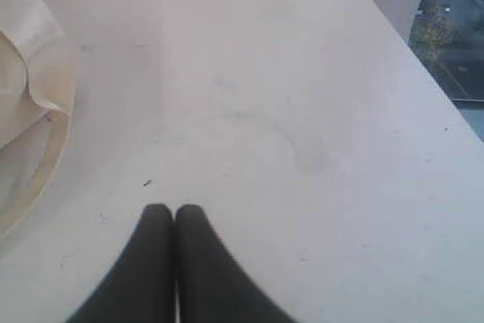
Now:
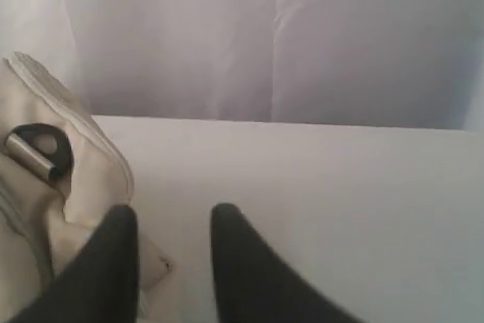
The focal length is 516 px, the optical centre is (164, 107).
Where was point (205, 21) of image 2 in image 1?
out of view
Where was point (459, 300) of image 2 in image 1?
[282, 37]
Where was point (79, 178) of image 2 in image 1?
out of view
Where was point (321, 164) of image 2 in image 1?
out of view
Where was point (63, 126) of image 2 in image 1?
out of view
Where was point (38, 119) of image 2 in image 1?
out of view
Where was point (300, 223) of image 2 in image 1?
[170, 5]
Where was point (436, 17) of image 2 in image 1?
out of view
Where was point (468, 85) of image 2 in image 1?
out of view
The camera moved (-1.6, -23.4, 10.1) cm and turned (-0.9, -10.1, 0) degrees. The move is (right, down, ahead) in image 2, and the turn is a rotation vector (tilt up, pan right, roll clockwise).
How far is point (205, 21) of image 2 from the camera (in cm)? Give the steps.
Same point in image 1: out of view, so can't triangulate
Depth by eye: about 58.4 cm
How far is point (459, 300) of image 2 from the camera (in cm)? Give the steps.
Same point in image 1: (282, 37)
Lens distortion: small
Corrected for the turn = (282, 37) rotated by (0.9, 10.1, 0) degrees = (383, 24)
Shift in y = 24 - 300 = -276 px
Pixels from centre = 24 - 107 = -83 px
Depth = (focal length * move down - pixels from centre * move ahead) / shift = (516 * (-23.4) - (-83) * 10.1) / (-276) = (-12074.4 - (-838.3)) / (-276) = -11236.1 / (-276) = 40.7 cm
